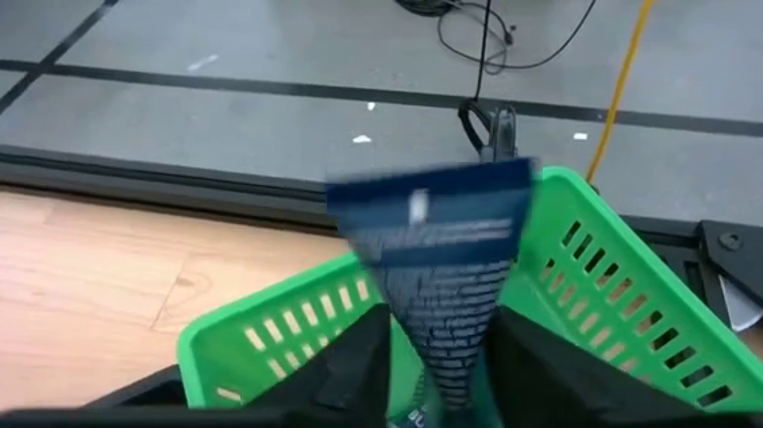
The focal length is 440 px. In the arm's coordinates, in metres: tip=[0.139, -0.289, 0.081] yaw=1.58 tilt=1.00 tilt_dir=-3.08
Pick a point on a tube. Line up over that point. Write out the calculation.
Tube: pixel (431, 276)
Going straight down, the gripper lands at: (435, 319)
Offset right in the image ≈ -0.001 m
Offset up in the image ≈ -0.006 m (measured parallel to the ground, though from here the point appears above the landing spot)
Image right, in the arm's axes = (cos(yaw), sin(yaw)) = (cos(1.58), sin(1.58)) = (-0.009, 1.000)
Image up, in the arm's axes = (-sin(yaw), cos(yaw)) = (-1.000, -0.009)
Move = offset right × image right + offset up × image up = -0.001 × (-0.009, 1.000) + (-0.006) × (-1.000, -0.009) = (0.006, -0.001) m
Target = tip + move = (0.139, -0.289) + (0.006, -0.001) = (0.145, -0.290) m
Length of the move = √(0.006² + (-0.001)²) = 0.006 m
Lined up already (within 0.02 m)? 0.006 < 0.02, so yes
